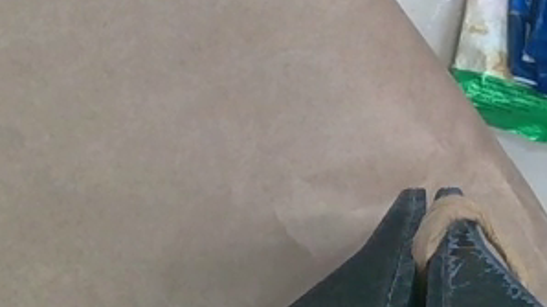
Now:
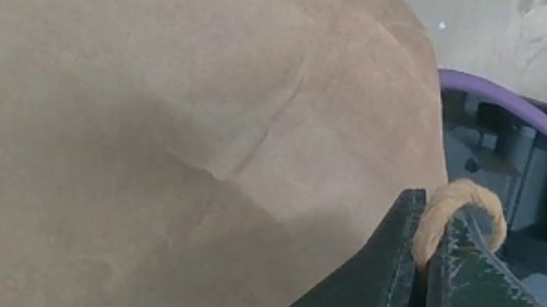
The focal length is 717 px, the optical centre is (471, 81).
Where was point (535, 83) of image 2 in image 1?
out of view
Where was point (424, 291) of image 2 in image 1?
on the gripper
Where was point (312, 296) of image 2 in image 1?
on the gripper
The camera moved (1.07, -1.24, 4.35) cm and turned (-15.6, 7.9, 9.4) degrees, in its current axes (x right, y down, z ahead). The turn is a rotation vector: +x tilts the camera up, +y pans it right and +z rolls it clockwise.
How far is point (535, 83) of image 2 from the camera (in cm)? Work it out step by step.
Match in image 1: out of view, so can't triangulate
Estimated depth ≈ 58.0 cm
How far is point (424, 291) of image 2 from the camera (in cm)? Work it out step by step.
Match in image 1: it moves with the camera, so can't triangulate
Estimated depth ≈ 10.1 cm
